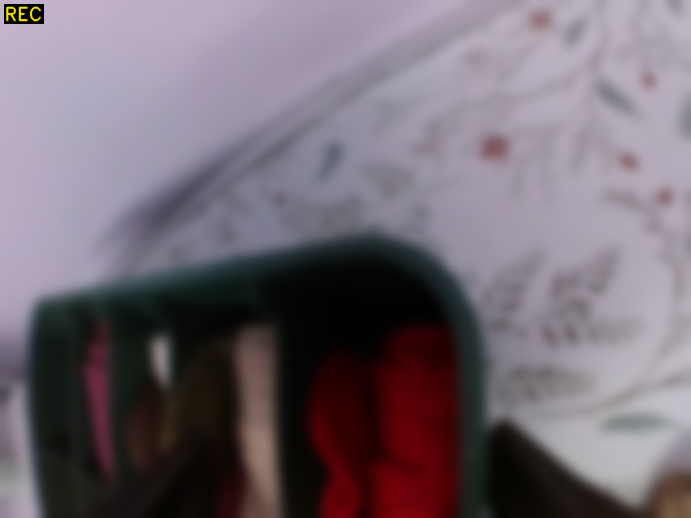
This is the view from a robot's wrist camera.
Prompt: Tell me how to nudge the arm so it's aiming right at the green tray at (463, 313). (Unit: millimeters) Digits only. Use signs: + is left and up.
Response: -23, +45

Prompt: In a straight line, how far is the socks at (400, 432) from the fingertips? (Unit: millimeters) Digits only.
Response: 21

